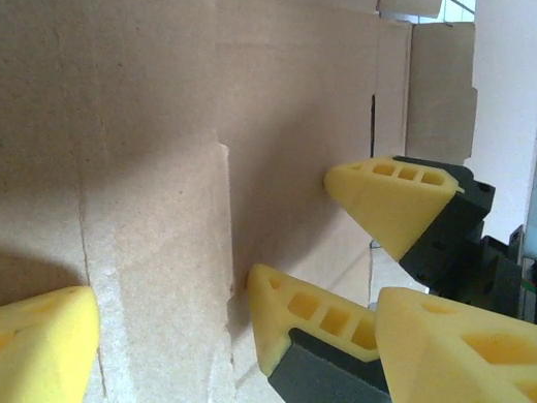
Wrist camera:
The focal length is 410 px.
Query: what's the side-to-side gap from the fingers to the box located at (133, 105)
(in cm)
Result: 3.0 left
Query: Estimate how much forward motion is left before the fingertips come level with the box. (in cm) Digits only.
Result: 4.5
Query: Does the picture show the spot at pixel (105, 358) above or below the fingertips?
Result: below
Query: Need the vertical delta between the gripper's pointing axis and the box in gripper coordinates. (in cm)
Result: 3.2 up
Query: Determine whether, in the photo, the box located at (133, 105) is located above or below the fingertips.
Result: above
